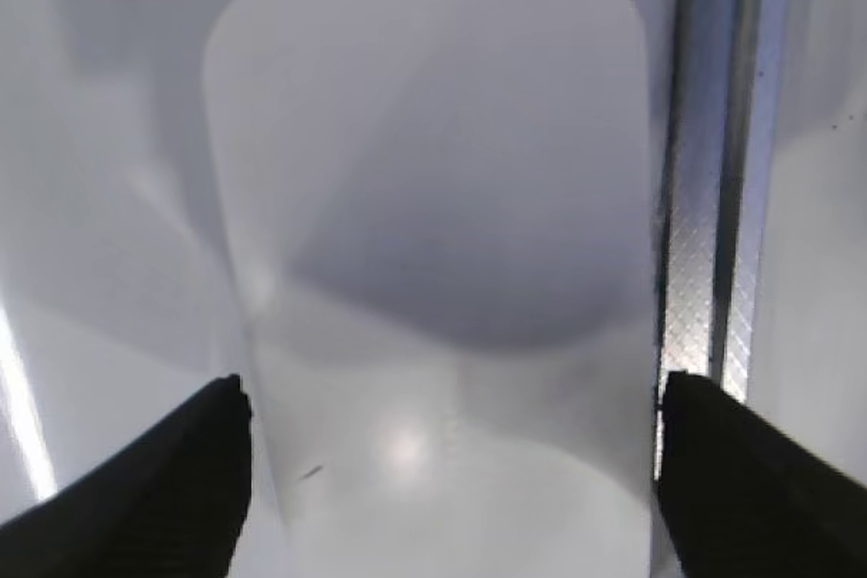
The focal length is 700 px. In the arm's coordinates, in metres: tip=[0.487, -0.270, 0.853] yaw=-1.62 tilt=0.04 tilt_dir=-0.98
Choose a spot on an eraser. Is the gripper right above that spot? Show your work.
Eraser: pixel (430, 227)
Where the gripper would land: (446, 337)
Offset right in the image: about -0.003 m
Offset up in the image: about 0.026 m
Image right, in the arm's axes = (cos(yaw), sin(yaw)) = (cos(-1.62), sin(-1.62)) = (-0.049, -0.999)
Image up, in the arm's axes = (-sin(yaw), cos(yaw)) = (0.999, -0.049)
Move = offset right * image right + offset up * image up = -0.003 * (-0.049, -0.999) + 0.026 * (0.999, -0.049) = (0.026, 0.002) m
Target = tip + move = (0.487, -0.270) + (0.026, 0.002) = (0.513, -0.268) m
Distance to move = sqrt(0.026^2 + 0.002^2) = 0.026 m
Lined up (within 0.02 m)? 0.026 >= 0.02, so no
